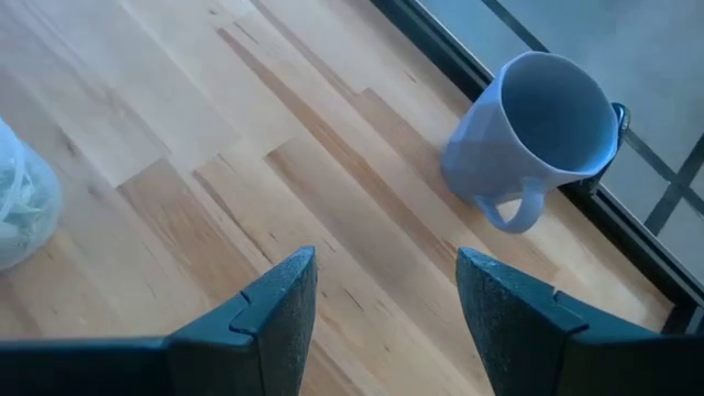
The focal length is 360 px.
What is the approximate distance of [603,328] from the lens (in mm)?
59

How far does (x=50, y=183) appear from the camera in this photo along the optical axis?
8.54 inches

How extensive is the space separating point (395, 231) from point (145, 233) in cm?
17.5

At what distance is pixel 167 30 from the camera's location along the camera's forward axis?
284 mm

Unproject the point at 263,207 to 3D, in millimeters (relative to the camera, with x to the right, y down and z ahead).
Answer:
(-68, 6, 259)

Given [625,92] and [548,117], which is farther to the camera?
[625,92]

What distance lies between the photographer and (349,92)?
30.5 centimetres

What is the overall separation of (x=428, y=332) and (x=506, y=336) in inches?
7.68

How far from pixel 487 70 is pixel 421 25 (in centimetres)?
7.4

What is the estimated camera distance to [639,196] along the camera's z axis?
153.5cm

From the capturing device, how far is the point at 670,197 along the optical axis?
157.6cm

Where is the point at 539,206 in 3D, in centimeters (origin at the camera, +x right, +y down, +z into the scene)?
(10.9, 0.4, 21.2)

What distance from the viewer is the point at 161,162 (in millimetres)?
252

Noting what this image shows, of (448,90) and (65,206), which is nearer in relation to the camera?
(65,206)

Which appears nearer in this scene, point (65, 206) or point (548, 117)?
point (65, 206)

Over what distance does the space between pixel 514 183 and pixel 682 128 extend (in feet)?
7.033

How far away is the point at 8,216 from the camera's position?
184 millimetres

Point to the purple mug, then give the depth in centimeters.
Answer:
[534, 139], 27.7 centimeters
